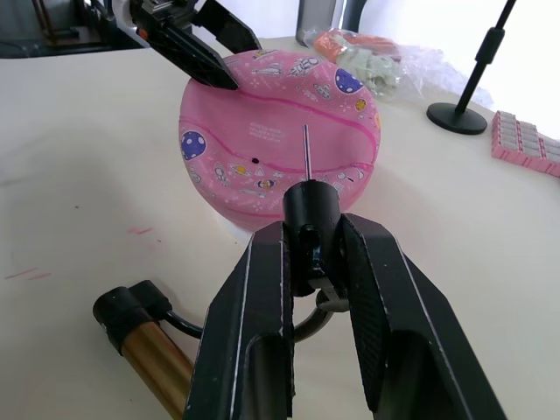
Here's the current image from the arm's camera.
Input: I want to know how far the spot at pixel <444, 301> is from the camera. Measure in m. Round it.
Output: Roughly 0.06 m
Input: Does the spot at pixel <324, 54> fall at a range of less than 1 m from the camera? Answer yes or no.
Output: Yes
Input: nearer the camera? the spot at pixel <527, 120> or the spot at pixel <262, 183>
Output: The spot at pixel <262, 183>
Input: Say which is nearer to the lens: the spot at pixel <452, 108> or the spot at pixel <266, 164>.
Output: The spot at pixel <266, 164>
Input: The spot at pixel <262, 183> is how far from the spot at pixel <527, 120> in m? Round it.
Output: Roughly 0.66 m
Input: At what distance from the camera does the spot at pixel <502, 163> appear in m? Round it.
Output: Roughly 0.49 m
